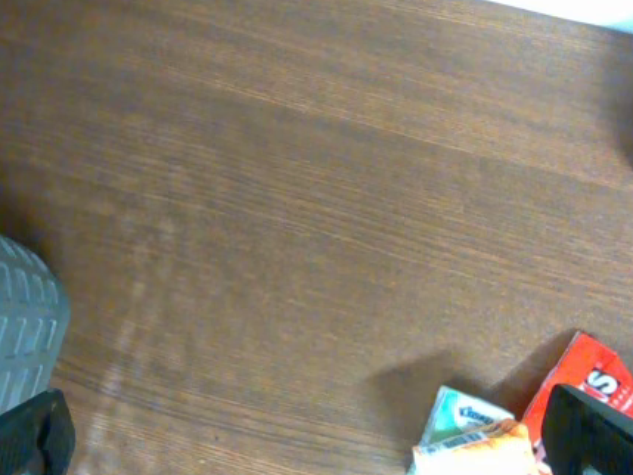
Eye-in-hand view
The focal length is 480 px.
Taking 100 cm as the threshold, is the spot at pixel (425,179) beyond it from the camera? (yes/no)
No.
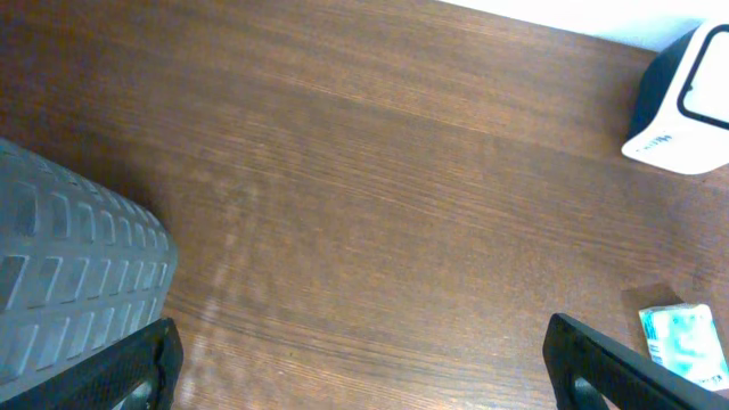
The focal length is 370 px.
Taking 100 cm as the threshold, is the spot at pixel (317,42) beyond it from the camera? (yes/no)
No.
